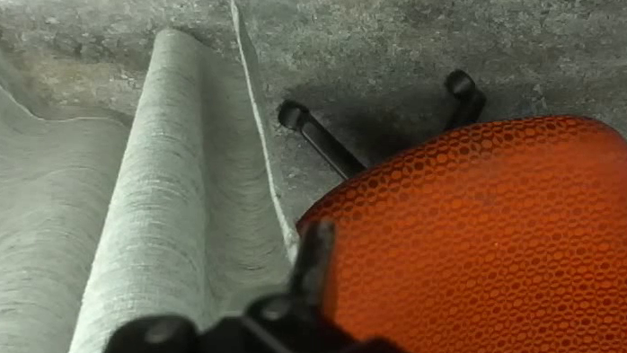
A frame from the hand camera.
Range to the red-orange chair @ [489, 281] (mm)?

821

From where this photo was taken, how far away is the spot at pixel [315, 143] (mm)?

1220

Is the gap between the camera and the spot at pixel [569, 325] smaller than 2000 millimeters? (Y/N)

Y

